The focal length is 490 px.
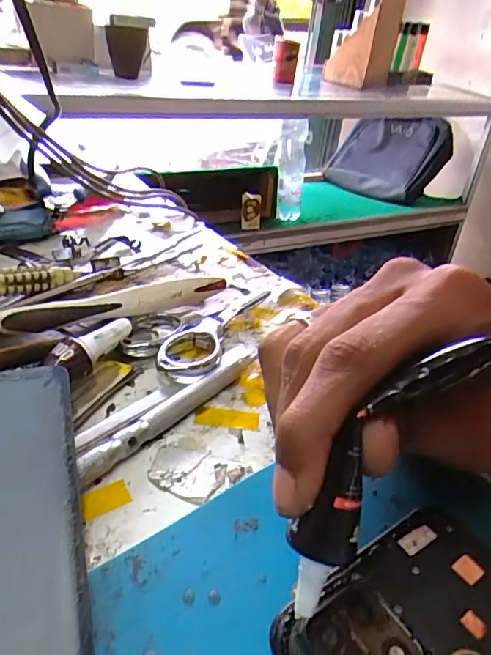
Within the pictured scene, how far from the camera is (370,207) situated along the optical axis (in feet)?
4.962

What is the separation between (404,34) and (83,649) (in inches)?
61.82

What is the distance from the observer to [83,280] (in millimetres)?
252

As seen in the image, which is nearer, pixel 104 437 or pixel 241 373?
pixel 104 437

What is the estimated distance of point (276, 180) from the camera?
132.6 centimetres

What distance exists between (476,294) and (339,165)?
173.7 centimetres

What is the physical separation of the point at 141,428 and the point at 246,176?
115.7 cm

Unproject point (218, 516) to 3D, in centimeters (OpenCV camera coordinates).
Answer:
(-0.9, 6.2, 16.1)

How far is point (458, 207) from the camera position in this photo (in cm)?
155.4

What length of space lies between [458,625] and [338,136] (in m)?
1.844

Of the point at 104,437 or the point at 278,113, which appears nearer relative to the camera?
the point at 104,437

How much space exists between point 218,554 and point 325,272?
1.556 m

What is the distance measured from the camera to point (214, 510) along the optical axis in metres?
0.163

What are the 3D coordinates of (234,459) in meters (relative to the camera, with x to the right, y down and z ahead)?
(-0.004, 0.049, 0.183)

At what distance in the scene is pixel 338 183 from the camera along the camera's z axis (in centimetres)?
175.8

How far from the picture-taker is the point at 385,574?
0.142 meters

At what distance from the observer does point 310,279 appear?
165.4 centimetres

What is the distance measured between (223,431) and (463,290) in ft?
0.339

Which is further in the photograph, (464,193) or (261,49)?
(261,49)

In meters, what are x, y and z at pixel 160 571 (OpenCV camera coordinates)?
(-0.025, 0.072, 0.145)

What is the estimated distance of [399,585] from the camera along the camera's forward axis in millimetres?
140

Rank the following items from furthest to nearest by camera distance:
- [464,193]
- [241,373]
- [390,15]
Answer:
[464,193] > [390,15] > [241,373]

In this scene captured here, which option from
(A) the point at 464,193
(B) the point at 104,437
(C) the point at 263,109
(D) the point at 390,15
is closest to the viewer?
(B) the point at 104,437
